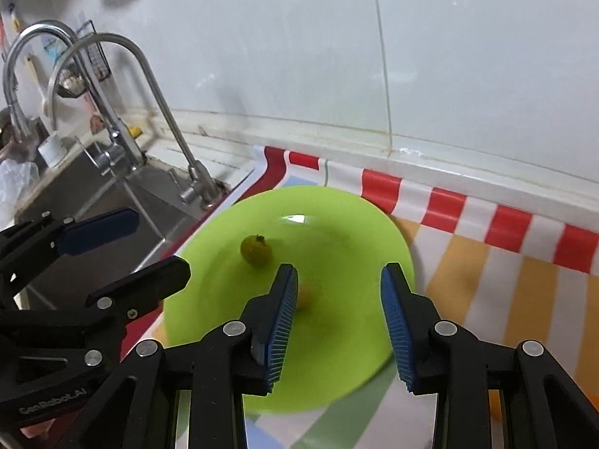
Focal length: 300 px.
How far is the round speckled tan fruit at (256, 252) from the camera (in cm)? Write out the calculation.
Physical size: about 3.0 cm
Endpoints: (246, 237), (265, 265)
Size in pixels = sqrt((265 - 246)^2 + (265 - 237)^2) = 34 px
Depth = focal length * physical size / size in pixels = 300 * 3.0 / 34 = 26.5 cm
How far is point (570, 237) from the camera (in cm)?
21.0
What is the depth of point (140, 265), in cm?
31.7
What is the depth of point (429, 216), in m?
0.276
